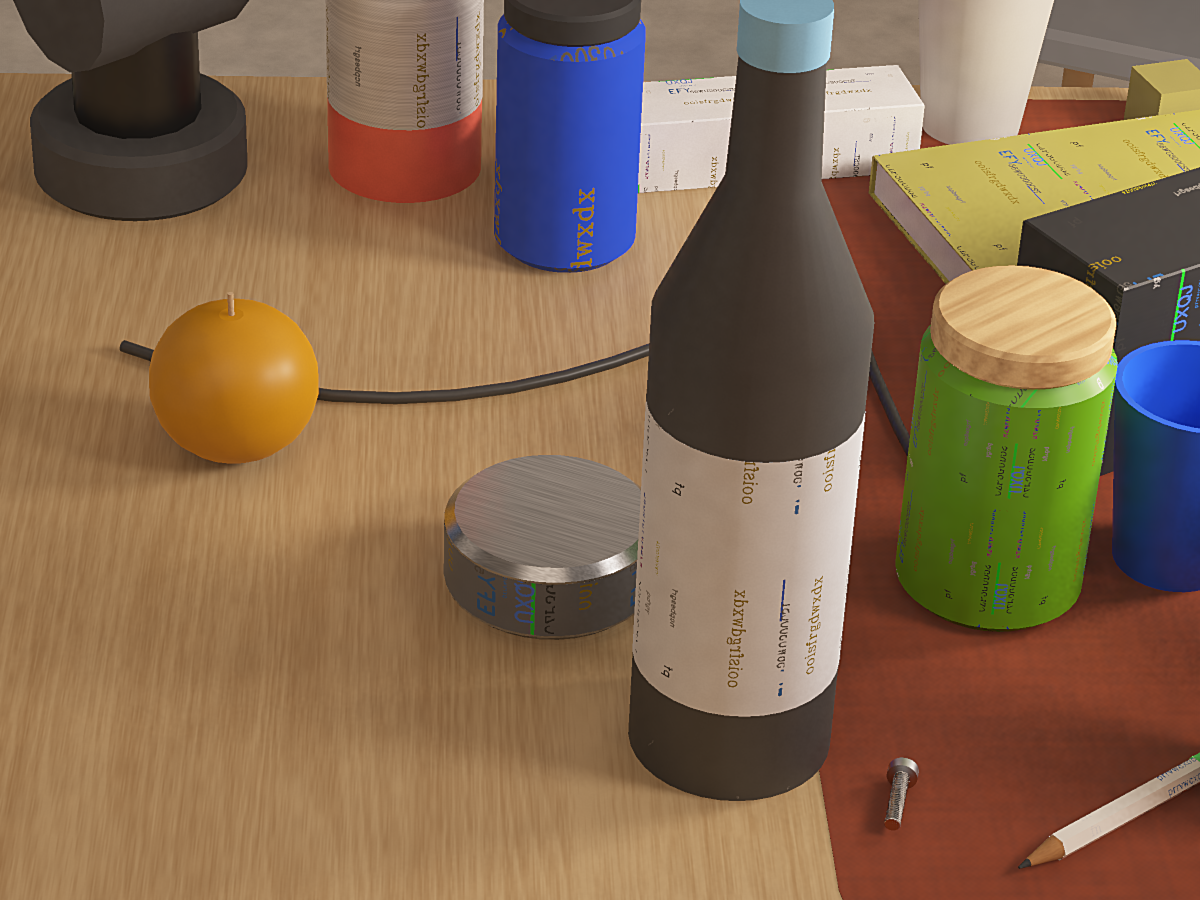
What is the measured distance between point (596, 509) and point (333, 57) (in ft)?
1.139

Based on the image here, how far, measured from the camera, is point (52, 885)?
101.0 centimetres

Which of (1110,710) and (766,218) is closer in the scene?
(766,218)

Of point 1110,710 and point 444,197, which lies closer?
point 1110,710

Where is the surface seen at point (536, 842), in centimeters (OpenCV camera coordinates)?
(-2.3, 14.0, 103.7)

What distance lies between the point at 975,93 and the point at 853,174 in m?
0.075

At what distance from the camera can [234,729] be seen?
1083 millimetres

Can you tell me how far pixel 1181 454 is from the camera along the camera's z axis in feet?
3.701

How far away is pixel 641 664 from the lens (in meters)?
1.052

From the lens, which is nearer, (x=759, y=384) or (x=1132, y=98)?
(x=759, y=384)

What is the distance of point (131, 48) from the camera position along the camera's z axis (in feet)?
4.433

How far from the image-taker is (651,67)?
3.135 m

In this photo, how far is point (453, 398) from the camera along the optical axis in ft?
4.158

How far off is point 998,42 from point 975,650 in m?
0.415

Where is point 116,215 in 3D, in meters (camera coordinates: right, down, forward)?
(-0.231, -0.112, 1.385)

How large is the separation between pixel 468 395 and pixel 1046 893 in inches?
14.66

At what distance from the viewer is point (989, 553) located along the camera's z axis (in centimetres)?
112.0
